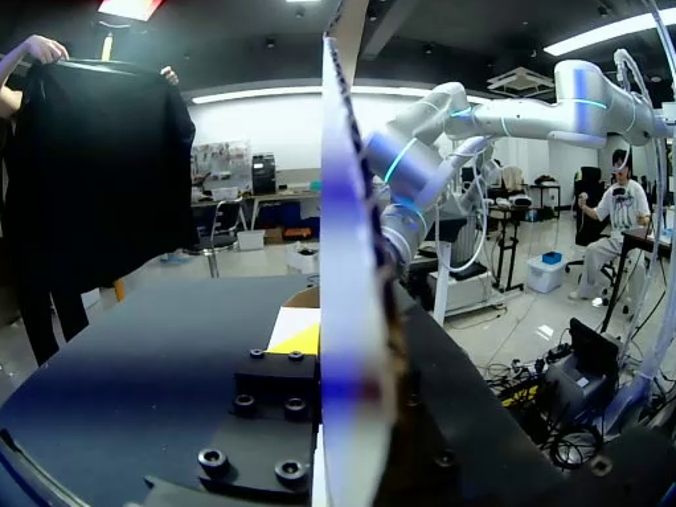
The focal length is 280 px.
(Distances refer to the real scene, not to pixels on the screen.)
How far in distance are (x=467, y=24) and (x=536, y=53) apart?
1.25 m

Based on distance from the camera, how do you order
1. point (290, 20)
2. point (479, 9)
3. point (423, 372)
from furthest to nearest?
1. point (290, 20)
2. point (479, 9)
3. point (423, 372)

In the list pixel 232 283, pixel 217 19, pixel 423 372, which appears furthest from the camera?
pixel 217 19

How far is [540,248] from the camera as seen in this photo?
3.13m

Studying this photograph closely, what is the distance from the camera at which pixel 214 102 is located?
13.666 ft

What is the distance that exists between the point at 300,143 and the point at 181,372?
15.501 ft

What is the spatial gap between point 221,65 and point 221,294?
186.80 inches

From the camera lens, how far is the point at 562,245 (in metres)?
3.09

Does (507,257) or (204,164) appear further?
(204,164)

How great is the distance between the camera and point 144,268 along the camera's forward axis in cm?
321.9

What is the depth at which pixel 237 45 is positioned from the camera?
3.45 m

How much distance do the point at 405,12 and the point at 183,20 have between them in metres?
2.93

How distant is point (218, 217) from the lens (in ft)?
4.79

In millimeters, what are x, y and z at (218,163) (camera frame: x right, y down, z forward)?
(-2104, -1556, 4427)

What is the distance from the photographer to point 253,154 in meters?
4.49

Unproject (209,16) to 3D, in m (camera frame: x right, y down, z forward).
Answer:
(-1.703, -3.093, 2.399)

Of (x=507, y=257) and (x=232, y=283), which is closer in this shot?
(x=232, y=283)

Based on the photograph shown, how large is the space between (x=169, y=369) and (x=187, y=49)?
5074 mm

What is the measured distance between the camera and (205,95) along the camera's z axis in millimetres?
3852

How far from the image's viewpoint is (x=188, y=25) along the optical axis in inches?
98.34

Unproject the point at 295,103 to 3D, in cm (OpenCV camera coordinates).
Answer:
(-74.0, -262.1, 437.8)

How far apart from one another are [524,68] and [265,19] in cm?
394.7
